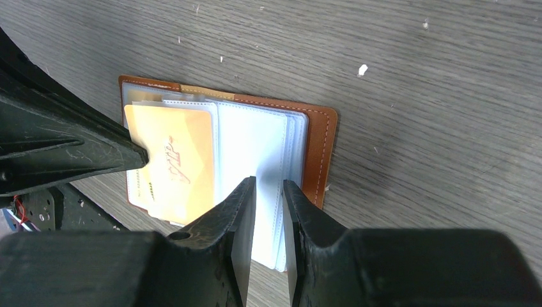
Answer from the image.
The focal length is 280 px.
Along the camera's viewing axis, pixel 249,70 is 0.15 m out.
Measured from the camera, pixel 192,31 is 0.17 m away.
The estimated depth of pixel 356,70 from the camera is 0.13 m.
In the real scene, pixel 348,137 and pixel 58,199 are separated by 0.31 m, point to point.
